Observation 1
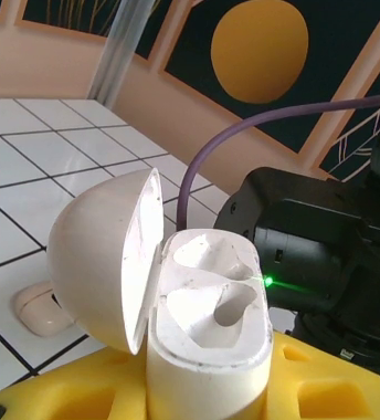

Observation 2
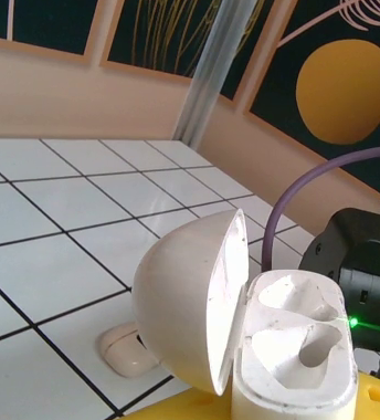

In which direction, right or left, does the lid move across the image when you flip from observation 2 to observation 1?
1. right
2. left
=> 2. left
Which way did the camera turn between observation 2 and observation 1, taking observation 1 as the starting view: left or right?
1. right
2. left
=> 2. left
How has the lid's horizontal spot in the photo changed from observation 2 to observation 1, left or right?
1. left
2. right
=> 1. left
